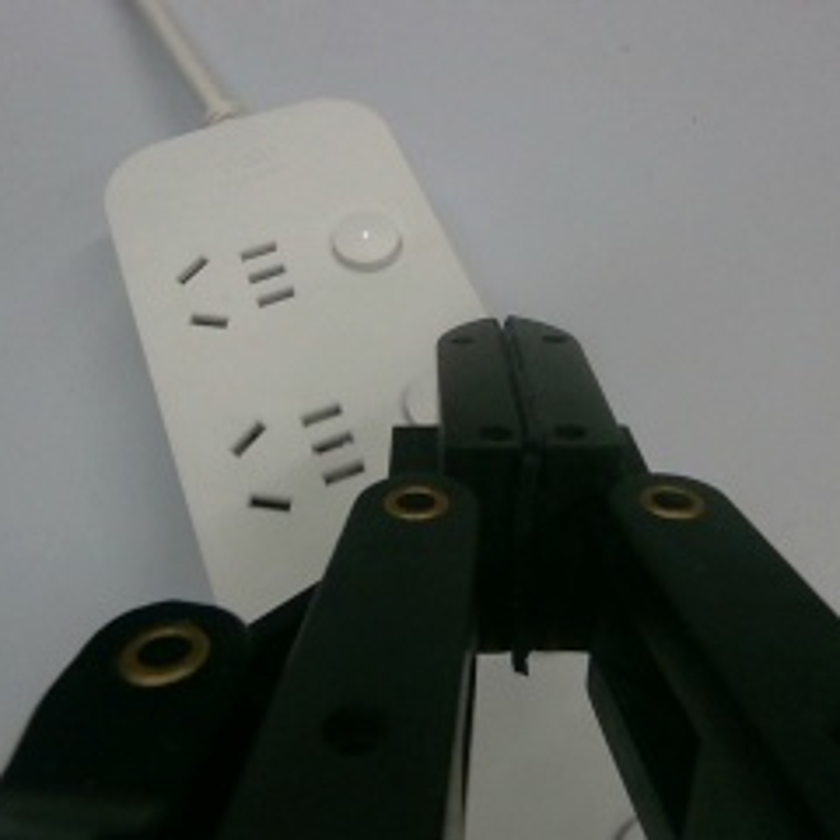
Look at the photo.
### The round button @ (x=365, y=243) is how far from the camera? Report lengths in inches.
approximately 6.5in

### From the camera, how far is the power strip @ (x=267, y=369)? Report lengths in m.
approximately 0.152m

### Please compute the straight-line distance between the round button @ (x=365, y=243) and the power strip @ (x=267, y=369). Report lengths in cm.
approximately 3.6cm

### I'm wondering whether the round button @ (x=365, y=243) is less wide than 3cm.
yes

